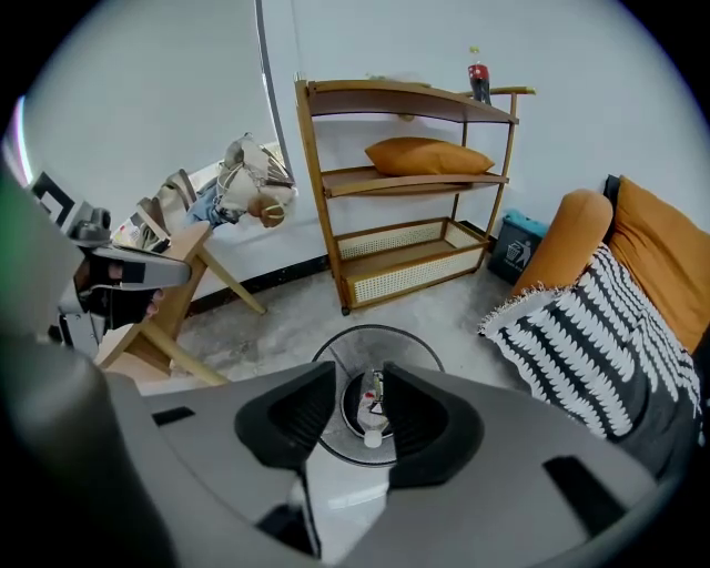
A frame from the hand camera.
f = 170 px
(1) Looking at this photo, what's the depth of pixel 365,144?
[a] 1.13 m [b] 0.52 m
Solution: b
(2) How big is the depth gap between pixel 455,291 and pixel 351,386?
[a] 0.40 m [b] 0.68 m [c] 0.23 m
Solution: c
(3) Which is more close to camera, pixel 253,365 or pixel 322,414?
[a] pixel 253,365 [b] pixel 322,414
Solution: b
